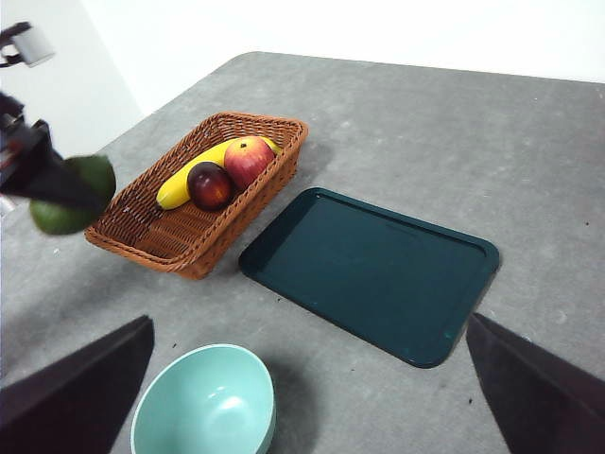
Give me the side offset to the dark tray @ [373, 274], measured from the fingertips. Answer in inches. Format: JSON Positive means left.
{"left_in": -2.8}
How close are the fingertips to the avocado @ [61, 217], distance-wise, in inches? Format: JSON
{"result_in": 14.5}
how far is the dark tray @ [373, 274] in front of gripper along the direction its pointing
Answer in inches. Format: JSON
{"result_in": 12.5}
